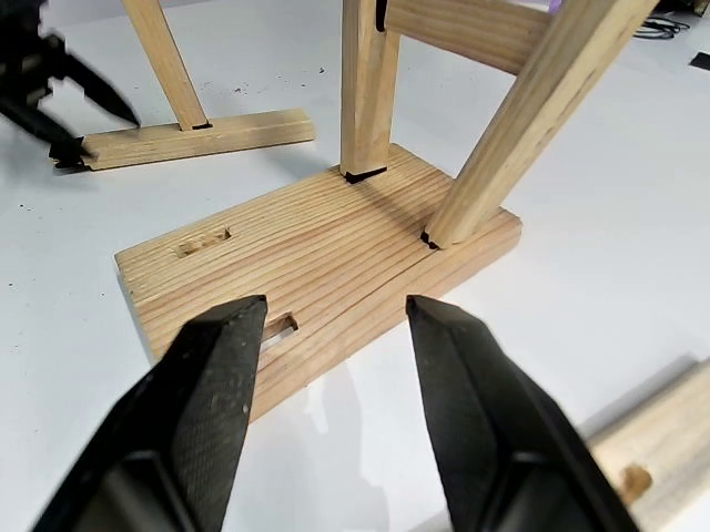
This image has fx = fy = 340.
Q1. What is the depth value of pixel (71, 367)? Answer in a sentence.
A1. Relative to the camera, pixel (71, 367) sits at a depth of 17.7 centimeters.

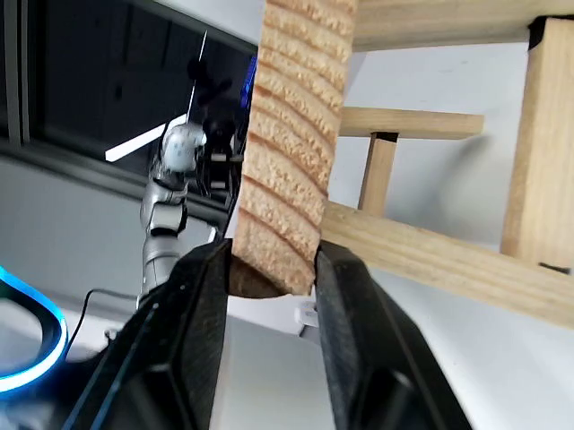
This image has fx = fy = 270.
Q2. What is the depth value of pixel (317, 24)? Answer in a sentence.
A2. Relative to the camera, pixel (317, 24) sits at a depth of 9.7 centimeters.

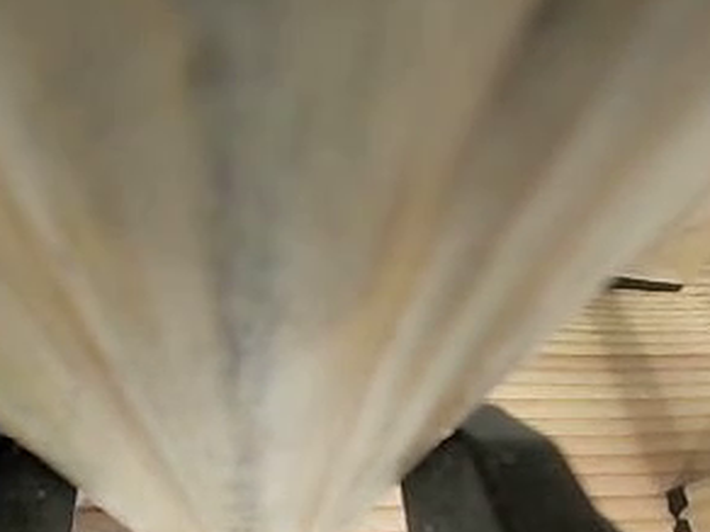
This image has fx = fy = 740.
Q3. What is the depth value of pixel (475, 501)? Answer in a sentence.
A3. Relative to the camera, pixel (475, 501) sits at a depth of 7.1 centimeters.

